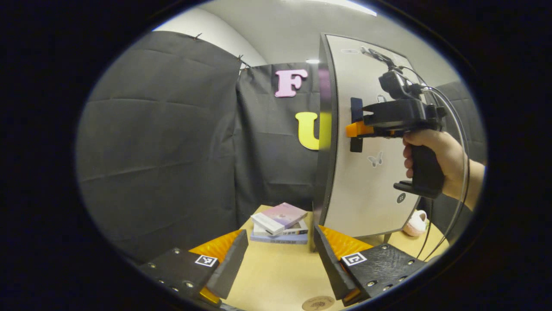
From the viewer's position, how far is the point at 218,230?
87.4 cm

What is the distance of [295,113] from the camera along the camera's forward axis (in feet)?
3.31

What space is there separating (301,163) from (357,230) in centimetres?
68.1

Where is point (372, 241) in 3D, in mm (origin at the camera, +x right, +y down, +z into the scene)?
(479, 467, 429)

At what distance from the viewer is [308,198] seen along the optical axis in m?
0.98

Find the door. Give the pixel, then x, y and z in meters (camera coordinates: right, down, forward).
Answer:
(366, 189), at (0.267, 0.105, 0.333)

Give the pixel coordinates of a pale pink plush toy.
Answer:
[415,223]

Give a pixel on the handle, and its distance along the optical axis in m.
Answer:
(356, 111), 0.279 m

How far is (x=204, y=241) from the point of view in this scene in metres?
0.75

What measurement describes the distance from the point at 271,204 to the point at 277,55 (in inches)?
123.04

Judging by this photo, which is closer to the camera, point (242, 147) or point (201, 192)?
point (201, 192)

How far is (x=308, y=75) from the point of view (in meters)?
0.98

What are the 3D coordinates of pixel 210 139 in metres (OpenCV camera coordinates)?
(-0.444, -0.148, 0.854)

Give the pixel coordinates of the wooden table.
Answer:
(276, 276)

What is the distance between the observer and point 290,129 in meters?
1.01

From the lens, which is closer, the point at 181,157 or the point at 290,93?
the point at 181,157

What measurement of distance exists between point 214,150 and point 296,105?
73.3cm

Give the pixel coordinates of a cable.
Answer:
(464, 185)

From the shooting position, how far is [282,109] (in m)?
1.02

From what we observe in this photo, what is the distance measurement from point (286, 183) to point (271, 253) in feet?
2.02

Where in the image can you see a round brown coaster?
[318, 303]

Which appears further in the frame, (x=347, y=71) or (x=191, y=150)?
(x=191, y=150)

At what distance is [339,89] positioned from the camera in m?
0.31
